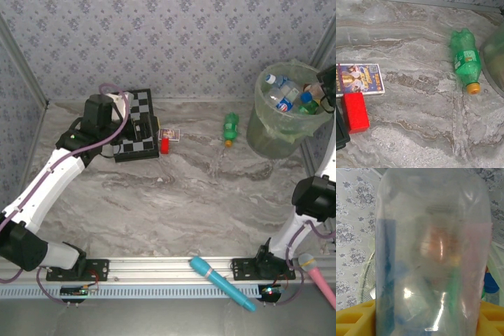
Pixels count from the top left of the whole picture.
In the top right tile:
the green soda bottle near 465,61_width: 6.2 centimeters.
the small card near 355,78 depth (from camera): 38.7 centimeters.
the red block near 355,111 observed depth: 35.2 centimeters.
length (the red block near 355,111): 6.4 centimeters.
